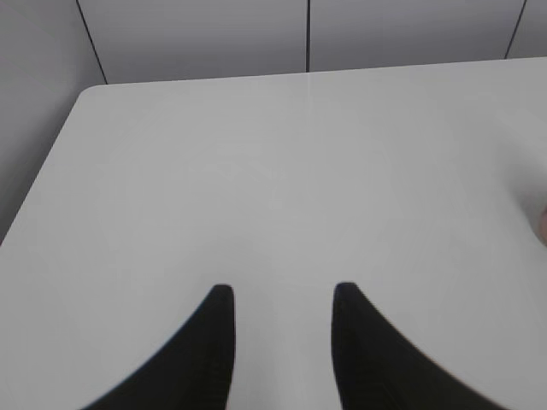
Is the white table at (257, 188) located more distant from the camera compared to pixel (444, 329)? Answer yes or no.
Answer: Yes
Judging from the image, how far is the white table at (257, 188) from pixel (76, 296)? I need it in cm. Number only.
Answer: 22.6
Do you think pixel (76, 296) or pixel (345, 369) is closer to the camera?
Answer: pixel (345, 369)
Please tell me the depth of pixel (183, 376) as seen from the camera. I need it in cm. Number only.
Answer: 7.5
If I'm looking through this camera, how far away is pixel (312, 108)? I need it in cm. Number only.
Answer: 64.0
